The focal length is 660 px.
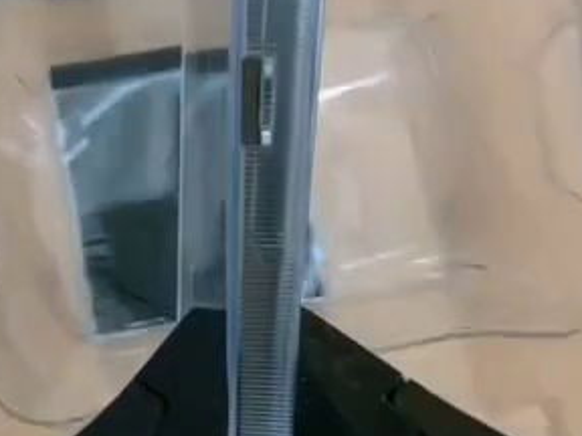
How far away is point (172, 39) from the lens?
1.142 ft

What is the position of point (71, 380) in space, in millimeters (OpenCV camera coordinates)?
(-117, 87, 337)

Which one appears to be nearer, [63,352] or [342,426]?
[342,426]

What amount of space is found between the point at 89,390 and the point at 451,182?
0.742ft

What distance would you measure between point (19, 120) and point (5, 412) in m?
0.156

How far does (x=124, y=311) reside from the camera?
13.40 inches

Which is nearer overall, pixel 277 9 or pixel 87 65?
pixel 277 9

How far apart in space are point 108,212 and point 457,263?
19.2 centimetres

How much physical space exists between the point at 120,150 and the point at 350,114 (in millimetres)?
126

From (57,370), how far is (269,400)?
28.6 cm

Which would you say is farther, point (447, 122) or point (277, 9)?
point (447, 122)

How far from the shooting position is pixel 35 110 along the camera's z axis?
33.4cm

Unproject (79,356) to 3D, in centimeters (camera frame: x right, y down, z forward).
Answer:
(-11.3, 7.4, 33.8)

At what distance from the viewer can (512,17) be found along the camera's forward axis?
15.10 inches

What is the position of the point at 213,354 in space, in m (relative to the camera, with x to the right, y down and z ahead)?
(-0.010, 0.017, 0.082)

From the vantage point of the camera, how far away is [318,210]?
1.189 ft

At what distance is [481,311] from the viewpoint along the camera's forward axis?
38.0cm

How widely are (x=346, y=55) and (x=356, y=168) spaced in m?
0.062

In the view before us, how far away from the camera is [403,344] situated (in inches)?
14.63

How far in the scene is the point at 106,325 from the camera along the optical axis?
0.339m

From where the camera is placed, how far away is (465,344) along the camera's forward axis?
37.8 cm
